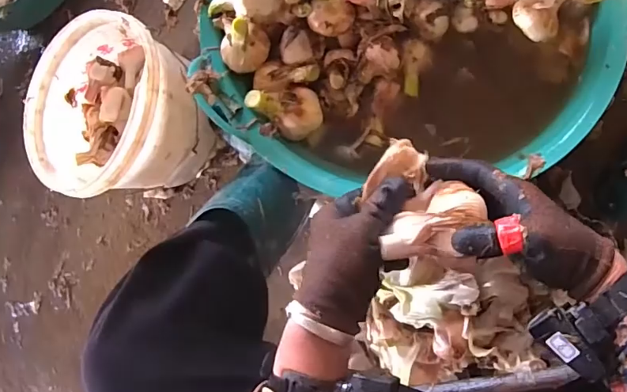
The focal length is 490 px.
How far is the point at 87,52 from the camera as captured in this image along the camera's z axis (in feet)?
2.292

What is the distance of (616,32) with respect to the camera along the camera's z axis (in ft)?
1.524

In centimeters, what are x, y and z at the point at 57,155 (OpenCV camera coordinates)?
(-40.5, -7.2, 68.7)

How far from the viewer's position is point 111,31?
675 millimetres

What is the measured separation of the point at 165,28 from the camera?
0.850 m

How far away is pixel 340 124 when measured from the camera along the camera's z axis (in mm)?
601

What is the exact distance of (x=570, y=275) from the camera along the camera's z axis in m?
0.320

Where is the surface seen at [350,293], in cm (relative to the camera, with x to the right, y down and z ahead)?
(2.7, 7.2, 35.7)

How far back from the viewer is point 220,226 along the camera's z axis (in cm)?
49.7

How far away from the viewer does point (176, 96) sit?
642mm

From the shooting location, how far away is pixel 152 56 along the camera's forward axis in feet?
1.906
